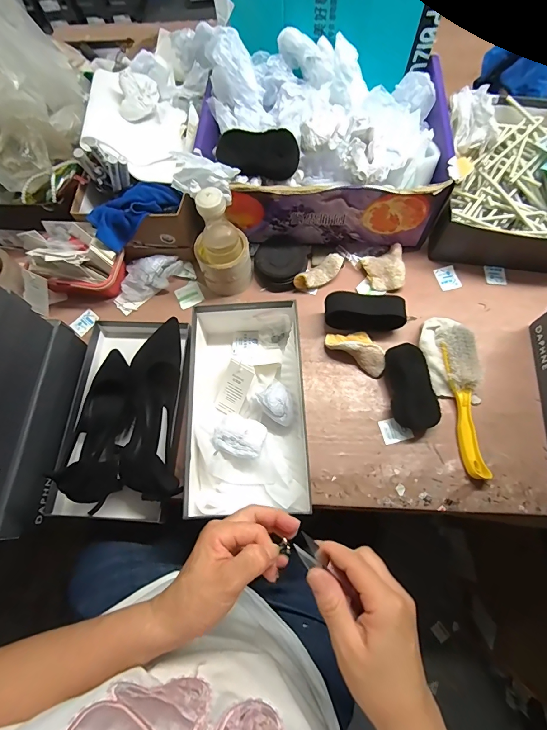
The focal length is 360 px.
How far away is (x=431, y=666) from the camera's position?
101.8 centimetres

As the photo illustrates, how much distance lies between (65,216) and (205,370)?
352mm

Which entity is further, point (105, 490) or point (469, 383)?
point (469, 383)

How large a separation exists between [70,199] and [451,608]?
1.36 meters

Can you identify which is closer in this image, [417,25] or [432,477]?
[432,477]

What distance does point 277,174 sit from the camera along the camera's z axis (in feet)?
1.85

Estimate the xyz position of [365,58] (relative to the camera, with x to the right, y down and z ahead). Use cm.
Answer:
(15.8, -52.5, 61.2)

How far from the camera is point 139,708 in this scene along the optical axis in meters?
0.24

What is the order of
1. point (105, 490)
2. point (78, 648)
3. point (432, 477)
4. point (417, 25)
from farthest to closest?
1. point (417, 25)
2. point (432, 477)
3. point (105, 490)
4. point (78, 648)

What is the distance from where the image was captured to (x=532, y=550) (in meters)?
0.76

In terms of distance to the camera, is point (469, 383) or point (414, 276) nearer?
point (469, 383)

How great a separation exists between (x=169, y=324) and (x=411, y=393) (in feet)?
1.24

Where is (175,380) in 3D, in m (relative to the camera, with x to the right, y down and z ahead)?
(-0.156, 0.024, 0.568)

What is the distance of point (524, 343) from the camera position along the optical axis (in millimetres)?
570

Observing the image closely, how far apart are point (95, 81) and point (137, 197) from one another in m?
0.28

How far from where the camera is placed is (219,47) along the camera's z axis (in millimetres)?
564

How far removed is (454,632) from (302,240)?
1149 millimetres

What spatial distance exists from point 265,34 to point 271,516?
0.76 m

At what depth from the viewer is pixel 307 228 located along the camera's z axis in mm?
626

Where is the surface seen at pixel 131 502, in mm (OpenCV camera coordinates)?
(-209, 202, 526)

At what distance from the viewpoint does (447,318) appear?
22.93 inches

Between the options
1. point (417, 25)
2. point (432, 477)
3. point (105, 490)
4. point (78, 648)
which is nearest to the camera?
point (78, 648)

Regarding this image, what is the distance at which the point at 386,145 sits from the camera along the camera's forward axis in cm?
55.6
